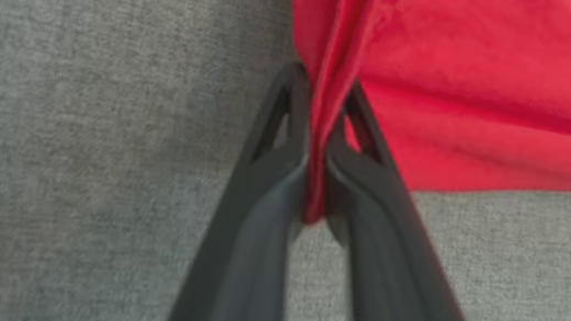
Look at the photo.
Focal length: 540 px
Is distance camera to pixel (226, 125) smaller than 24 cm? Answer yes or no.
Yes.

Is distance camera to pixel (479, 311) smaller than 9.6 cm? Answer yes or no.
No.

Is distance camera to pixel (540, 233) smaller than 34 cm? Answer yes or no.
Yes.

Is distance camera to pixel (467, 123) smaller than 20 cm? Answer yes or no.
Yes.

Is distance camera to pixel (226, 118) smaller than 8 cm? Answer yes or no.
No.

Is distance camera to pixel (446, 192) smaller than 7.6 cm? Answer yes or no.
No.

